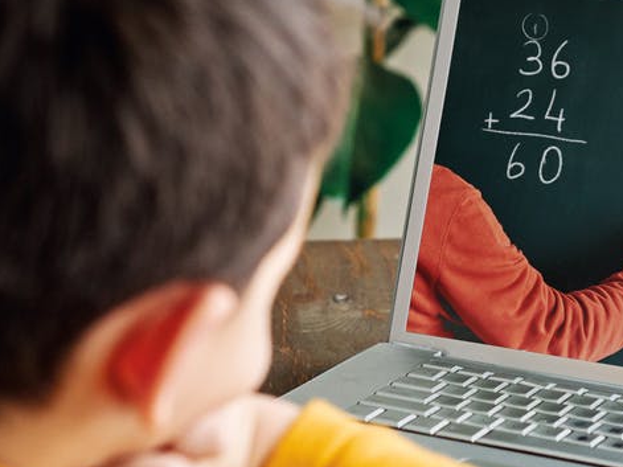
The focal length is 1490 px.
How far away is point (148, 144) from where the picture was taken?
45 centimetres

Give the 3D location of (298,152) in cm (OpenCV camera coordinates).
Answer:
(0, -3, 51)

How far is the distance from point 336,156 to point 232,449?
1499 mm

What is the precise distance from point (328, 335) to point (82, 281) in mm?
641

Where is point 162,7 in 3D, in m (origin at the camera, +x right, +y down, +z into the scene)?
(-0.04, -0.07, 0.45)

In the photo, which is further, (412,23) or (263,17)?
(412,23)

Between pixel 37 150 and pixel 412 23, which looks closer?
pixel 37 150

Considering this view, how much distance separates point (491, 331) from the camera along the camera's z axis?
1.00 meters

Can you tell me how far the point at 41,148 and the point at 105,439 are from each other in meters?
0.13

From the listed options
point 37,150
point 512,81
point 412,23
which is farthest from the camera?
point 412,23

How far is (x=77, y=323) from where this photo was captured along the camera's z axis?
48 cm

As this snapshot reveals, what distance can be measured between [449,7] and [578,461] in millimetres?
370

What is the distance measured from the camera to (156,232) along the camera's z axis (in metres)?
0.47

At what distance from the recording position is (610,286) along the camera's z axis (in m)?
0.96

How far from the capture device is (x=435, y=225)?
1034 mm

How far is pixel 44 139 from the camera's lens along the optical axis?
17.4 inches

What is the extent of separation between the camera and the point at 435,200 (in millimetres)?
1038

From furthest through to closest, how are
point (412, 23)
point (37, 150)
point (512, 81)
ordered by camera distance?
point (412, 23)
point (512, 81)
point (37, 150)

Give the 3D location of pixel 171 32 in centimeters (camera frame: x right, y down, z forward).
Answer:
(-4, -6, 45)

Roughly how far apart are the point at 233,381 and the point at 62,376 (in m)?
0.06

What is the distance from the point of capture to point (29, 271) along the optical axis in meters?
0.47

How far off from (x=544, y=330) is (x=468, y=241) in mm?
85
